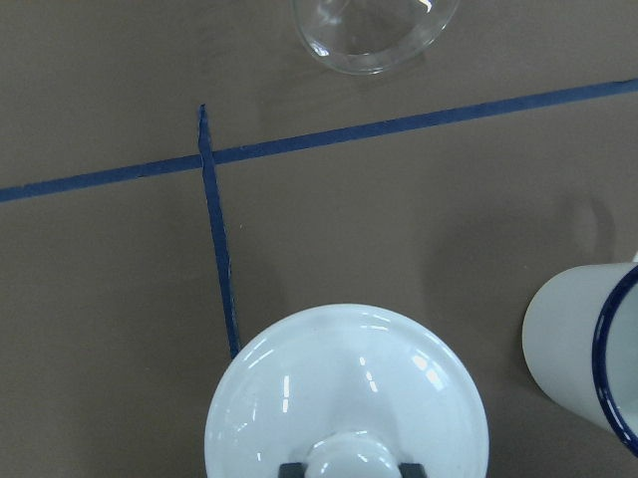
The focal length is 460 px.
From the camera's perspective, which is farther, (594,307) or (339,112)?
(339,112)

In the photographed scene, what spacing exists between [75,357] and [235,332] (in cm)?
11.3

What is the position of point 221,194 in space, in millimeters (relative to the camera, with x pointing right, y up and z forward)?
(-68, 33, 326)

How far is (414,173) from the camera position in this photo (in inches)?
12.78

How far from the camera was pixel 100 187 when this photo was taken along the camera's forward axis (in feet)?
1.07

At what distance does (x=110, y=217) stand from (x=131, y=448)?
16.0 cm

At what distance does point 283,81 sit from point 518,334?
0.24m

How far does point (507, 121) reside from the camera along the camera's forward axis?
32.7cm

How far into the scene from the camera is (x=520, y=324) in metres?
0.32

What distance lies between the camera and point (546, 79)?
32.9 centimetres

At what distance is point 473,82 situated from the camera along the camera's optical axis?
0.33 metres

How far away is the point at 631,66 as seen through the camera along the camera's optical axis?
1.079 ft

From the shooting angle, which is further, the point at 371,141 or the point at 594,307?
the point at 371,141

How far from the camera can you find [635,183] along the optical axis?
0.32 m

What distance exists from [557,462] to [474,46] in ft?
0.96

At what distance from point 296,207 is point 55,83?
19.8cm

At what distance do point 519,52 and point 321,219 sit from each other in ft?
0.61

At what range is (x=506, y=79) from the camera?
1.081 ft

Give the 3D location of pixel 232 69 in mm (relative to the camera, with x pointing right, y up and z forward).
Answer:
(-62, 124, 333)

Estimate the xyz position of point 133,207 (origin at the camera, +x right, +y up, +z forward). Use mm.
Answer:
(-131, 24, 326)
